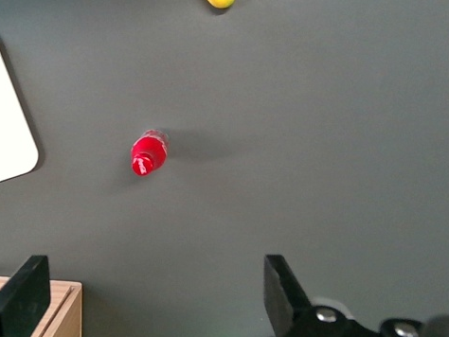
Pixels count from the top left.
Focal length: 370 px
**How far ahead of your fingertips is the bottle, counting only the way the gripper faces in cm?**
36.8 cm

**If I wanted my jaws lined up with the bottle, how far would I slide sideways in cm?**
Left 3.0 cm

